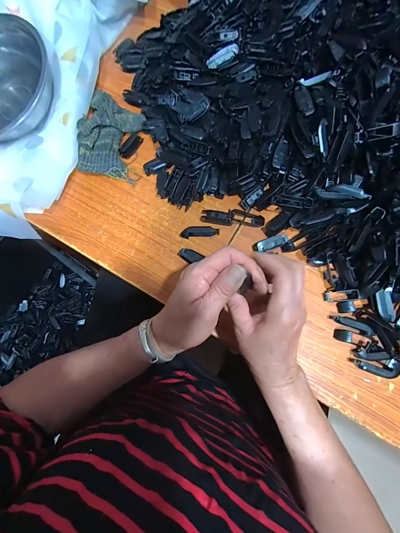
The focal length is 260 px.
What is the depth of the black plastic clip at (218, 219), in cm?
39.1
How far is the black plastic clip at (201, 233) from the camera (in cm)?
38.6
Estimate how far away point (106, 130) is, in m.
0.399
